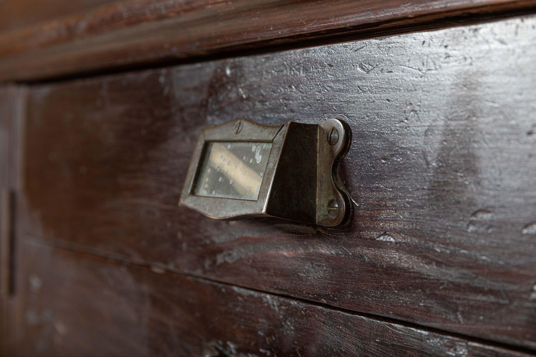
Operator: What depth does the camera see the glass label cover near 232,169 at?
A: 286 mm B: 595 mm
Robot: A
